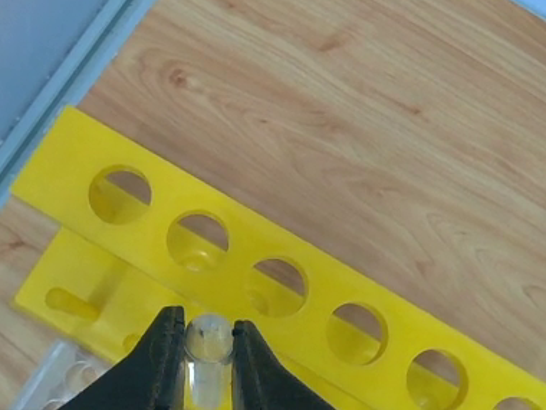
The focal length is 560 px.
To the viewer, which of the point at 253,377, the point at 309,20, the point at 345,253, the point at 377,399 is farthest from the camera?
the point at 309,20

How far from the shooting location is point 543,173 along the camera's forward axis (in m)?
0.328

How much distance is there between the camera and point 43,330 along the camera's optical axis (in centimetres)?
26.1

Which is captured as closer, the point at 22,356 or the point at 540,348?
the point at 22,356

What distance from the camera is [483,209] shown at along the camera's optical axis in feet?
1.037

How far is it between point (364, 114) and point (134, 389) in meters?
0.254

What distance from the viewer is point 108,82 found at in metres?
0.300

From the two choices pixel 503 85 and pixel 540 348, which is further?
pixel 503 85

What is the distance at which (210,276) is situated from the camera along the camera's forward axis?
19.0 centimetres

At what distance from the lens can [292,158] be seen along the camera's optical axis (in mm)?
306

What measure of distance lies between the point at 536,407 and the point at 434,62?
0.671 feet

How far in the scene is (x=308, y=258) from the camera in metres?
0.198

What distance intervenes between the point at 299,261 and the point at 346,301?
0.070 ft

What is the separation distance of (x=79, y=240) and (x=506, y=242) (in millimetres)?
223

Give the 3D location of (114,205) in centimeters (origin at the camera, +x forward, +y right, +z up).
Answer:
(20.7, -6.0, 0.0)

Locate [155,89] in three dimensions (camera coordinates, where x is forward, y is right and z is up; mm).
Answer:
(305, -63, 62)

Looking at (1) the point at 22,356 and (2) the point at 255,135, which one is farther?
(2) the point at 255,135

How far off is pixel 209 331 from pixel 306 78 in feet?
0.698

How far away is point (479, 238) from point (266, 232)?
0.159 metres

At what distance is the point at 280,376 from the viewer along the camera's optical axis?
3.98 inches

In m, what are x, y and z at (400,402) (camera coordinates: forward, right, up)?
(0.189, 0.043, -0.066)

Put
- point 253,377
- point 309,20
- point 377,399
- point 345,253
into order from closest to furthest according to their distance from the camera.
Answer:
1. point 253,377
2. point 377,399
3. point 345,253
4. point 309,20

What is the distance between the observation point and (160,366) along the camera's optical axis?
102mm
